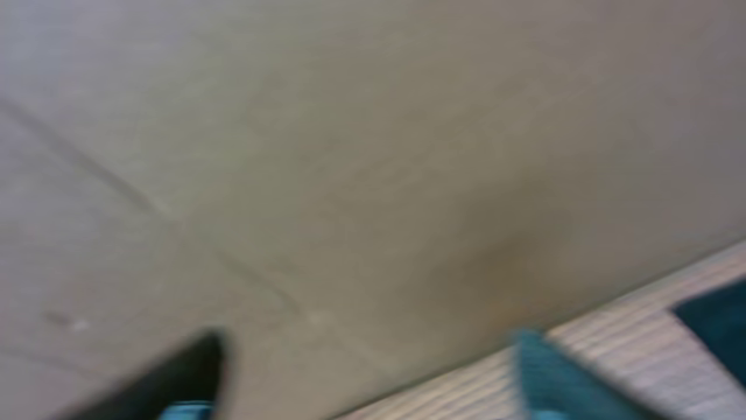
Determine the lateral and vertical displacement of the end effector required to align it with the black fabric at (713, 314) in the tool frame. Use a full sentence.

To center the black fabric at (713, 314) on the tool axis, the gripper moves 233 millimetres right and 100 millimetres down.

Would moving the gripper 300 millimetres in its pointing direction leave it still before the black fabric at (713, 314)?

No.

